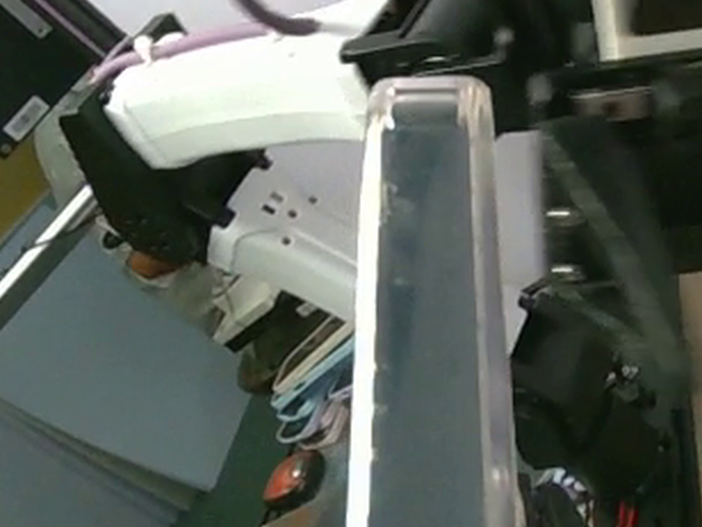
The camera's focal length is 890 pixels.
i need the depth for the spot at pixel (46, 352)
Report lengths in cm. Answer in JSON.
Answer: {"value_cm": 359.8}
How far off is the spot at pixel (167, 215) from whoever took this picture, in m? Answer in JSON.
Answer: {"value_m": 0.525}
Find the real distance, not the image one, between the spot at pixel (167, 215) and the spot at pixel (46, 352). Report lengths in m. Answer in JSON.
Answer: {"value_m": 3.269}
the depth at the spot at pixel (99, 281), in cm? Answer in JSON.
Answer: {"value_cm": 365.0}
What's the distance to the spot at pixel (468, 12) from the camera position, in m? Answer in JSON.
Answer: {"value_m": 0.344}
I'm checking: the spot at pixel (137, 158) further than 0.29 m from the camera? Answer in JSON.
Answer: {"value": true}
